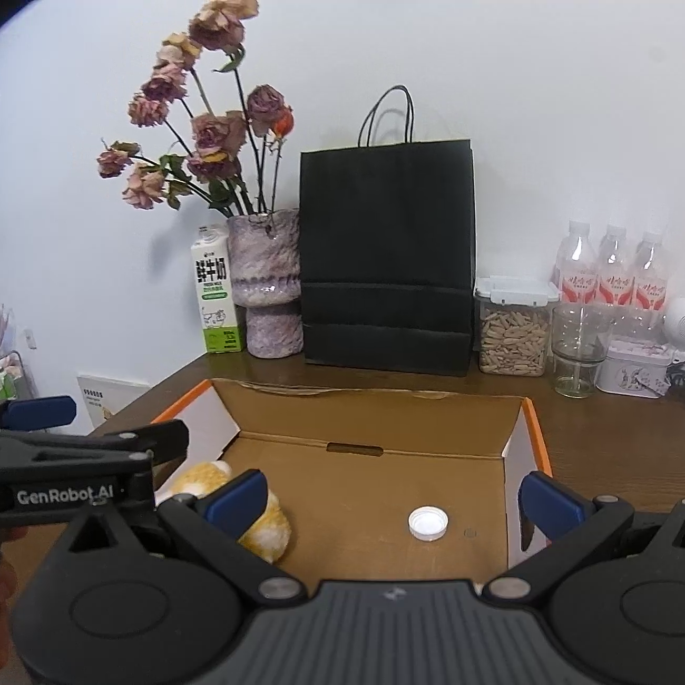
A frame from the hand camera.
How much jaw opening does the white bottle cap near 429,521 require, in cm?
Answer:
3.0 centimetres
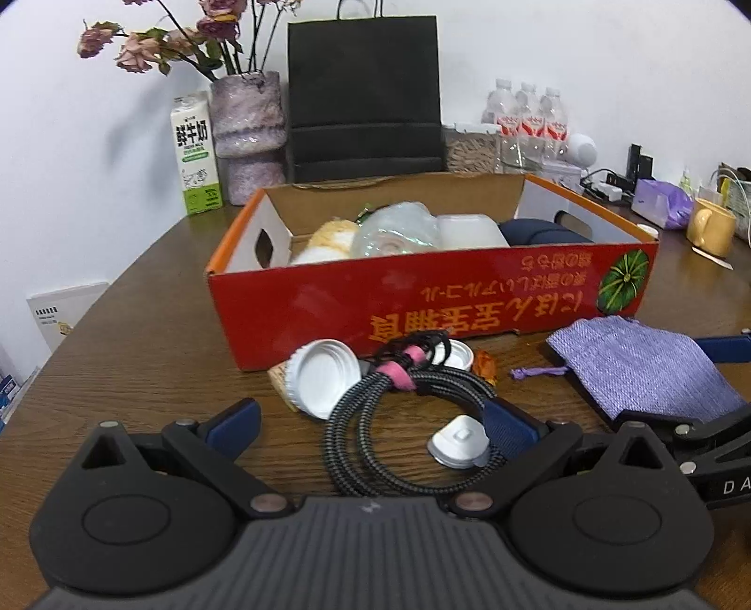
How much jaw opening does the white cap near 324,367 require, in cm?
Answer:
4.1 centimetres
